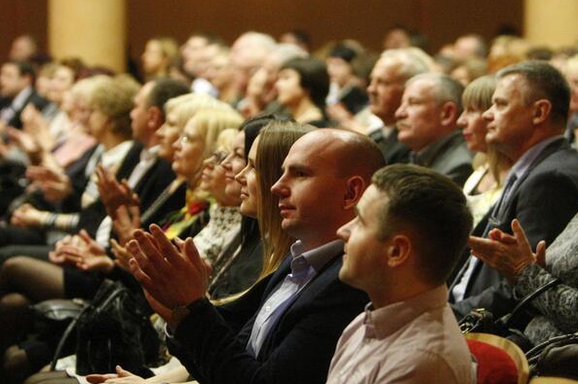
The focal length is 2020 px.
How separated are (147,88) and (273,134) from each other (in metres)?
4.65

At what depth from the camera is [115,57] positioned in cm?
1990

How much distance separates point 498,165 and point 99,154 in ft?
16.4

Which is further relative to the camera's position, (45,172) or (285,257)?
(45,172)

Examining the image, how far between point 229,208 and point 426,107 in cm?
178

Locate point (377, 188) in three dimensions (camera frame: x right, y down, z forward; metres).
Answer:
(0.18, -0.01, 4.08)

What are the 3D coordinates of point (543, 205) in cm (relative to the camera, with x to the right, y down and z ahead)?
(82, 4, 649)

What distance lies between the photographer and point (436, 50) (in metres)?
26.0

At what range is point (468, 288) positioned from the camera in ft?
22.5

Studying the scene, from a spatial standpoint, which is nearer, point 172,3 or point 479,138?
point 479,138

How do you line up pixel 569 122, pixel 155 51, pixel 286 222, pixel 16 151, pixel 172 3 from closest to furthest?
pixel 286 222 → pixel 569 122 → pixel 16 151 → pixel 155 51 → pixel 172 3

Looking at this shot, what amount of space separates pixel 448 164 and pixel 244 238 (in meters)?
2.08

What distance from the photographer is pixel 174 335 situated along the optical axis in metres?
4.65

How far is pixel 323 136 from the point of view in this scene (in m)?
5.01

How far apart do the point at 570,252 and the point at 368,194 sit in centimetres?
175

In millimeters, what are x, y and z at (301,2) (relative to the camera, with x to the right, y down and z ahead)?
(164, -2448, 26077)

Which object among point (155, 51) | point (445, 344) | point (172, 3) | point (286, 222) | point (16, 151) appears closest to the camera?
point (445, 344)

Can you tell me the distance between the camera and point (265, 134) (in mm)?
5767

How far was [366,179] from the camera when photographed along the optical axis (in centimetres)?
499

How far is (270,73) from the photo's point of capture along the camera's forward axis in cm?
1258

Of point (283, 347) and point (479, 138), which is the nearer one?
point (283, 347)

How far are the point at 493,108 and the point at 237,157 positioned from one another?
101 centimetres

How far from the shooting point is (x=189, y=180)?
8.39 metres
